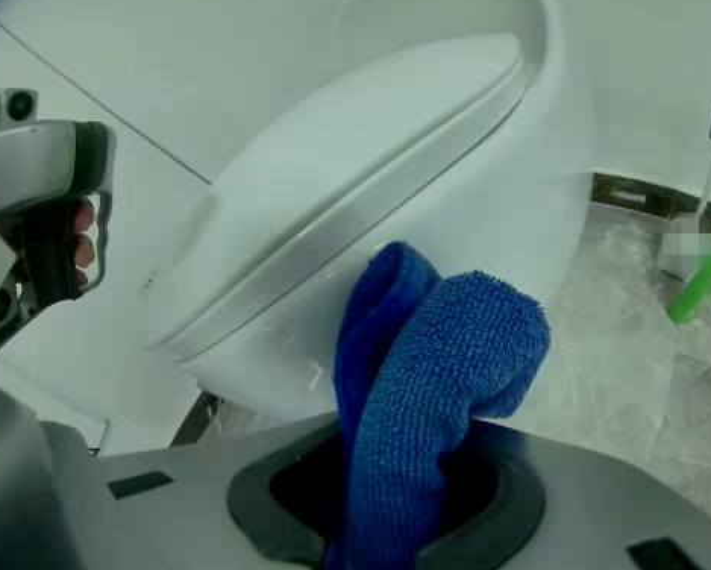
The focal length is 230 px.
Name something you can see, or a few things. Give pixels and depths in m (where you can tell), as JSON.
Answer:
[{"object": "bowl", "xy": [361, 176]}, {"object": "cloth", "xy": [422, 373], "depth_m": 0.062}, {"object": "green bottle", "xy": [707, 270]}]

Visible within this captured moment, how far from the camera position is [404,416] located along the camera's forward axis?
5.8 centimetres

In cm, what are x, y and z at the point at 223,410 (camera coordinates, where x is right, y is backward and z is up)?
(-50.4, -74.2, -45.0)

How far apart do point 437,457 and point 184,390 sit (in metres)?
0.94

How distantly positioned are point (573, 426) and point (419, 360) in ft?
1.46

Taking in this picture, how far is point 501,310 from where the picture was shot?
64 millimetres

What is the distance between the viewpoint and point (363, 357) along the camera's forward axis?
8.2 centimetres

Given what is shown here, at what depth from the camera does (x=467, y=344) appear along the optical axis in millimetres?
61

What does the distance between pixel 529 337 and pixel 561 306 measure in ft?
1.62

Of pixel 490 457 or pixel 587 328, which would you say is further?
pixel 587 328

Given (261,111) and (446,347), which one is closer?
(446,347)

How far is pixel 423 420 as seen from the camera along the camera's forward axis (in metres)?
0.06

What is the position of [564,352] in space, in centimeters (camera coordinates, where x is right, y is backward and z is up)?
(40.0, -32.0, -12.6)

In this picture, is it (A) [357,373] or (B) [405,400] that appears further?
(A) [357,373]

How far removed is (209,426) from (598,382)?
1.16m

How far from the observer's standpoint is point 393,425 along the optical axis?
0.06m

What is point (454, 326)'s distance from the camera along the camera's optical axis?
0.213ft

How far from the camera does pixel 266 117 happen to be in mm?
669
